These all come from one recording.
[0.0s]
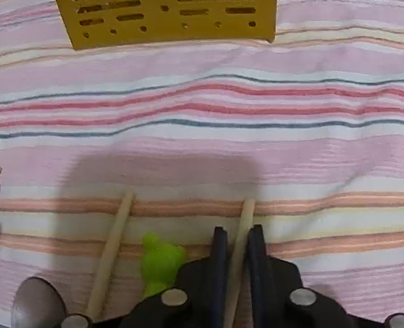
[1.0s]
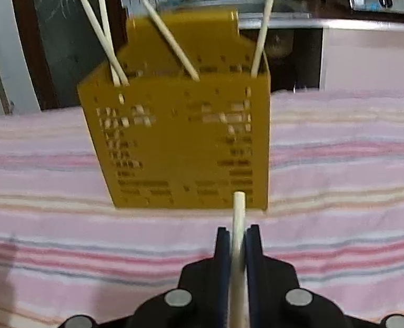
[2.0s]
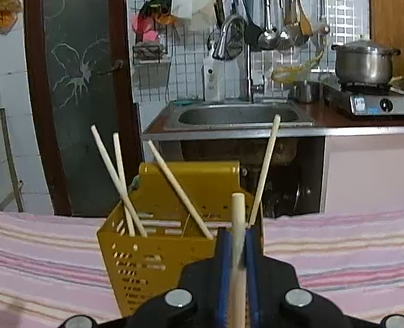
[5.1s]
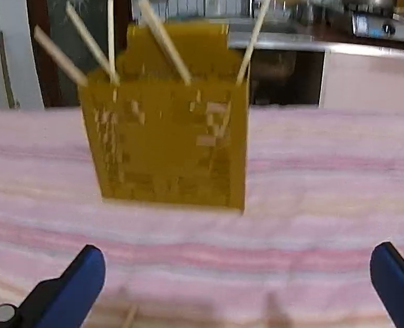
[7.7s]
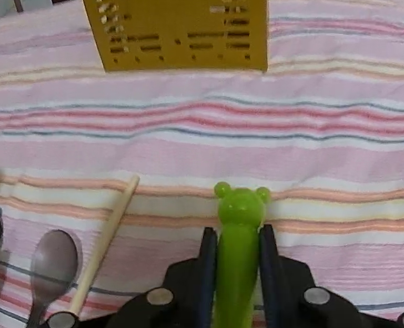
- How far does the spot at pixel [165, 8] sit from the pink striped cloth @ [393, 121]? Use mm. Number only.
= 189
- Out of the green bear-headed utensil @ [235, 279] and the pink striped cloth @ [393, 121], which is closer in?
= green bear-headed utensil
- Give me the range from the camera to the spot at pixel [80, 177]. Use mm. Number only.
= 204
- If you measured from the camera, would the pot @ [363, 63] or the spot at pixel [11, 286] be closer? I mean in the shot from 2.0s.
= spot at pixel [11, 286]
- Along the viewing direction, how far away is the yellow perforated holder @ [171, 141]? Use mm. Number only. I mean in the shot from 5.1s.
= 287
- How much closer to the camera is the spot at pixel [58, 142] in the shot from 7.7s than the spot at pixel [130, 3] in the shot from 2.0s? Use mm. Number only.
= 1210
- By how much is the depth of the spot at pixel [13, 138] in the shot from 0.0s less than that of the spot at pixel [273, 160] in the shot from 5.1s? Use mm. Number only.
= 200
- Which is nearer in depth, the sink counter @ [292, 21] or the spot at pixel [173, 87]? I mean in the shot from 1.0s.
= spot at pixel [173, 87]
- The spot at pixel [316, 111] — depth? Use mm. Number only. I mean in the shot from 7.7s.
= 210
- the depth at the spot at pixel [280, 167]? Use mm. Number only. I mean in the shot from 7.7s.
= 185
